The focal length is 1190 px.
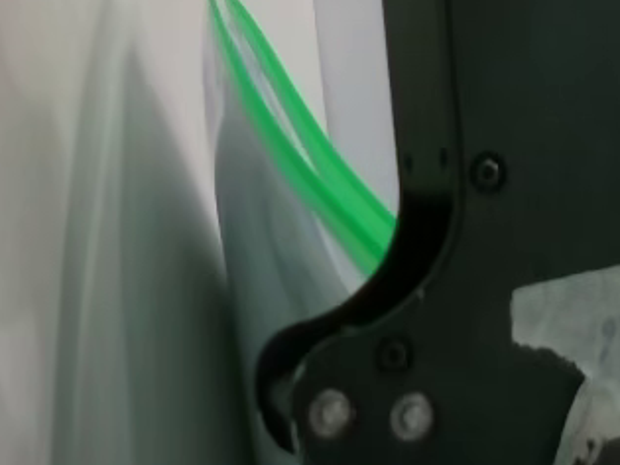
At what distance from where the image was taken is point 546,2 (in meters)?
0.131

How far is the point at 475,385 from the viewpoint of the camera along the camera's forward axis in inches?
5.17

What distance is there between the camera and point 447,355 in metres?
0.131

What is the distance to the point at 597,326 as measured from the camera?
0.134 meters

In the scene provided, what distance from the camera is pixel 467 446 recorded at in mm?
132

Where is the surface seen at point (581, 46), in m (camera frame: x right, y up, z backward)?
(0.030, 0.021, -0.132)

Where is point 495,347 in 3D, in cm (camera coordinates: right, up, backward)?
(2.1, -1.3, -13.1)

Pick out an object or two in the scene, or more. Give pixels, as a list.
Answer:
- zipper [290, 156]

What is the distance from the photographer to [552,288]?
0.133 metres

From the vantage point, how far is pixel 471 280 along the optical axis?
0.430ft

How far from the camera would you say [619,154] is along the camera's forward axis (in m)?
0.133
